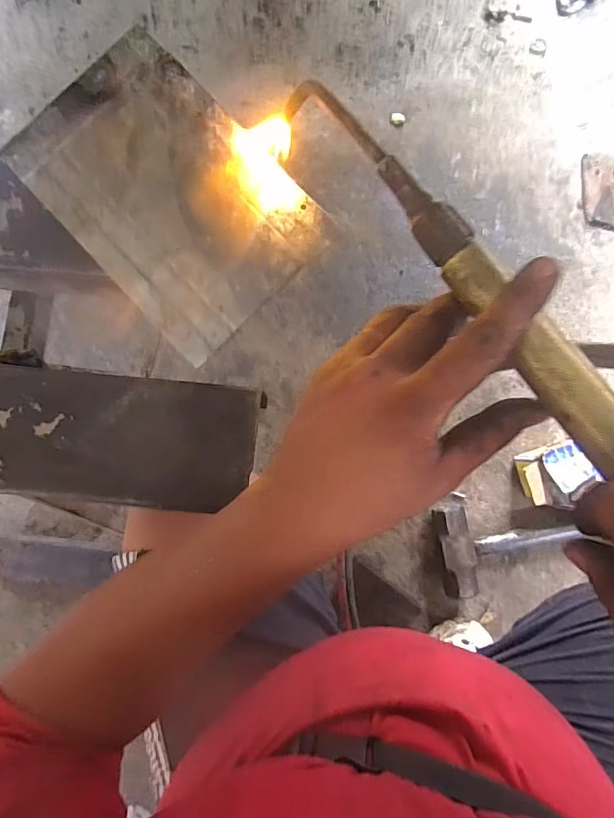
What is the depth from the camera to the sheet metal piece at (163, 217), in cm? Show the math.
Edge pixels: (66, 86), (268, 301)
Actual size across the view ≈ 24.2 cm
Apparent size = √((268 - 66)² + (301 - 86)²) = 295 px
Focal length ≈ 480 px
Depth = focal length · actual size / apparent size = 480 · 24.2 / 295 = 39.4 cm
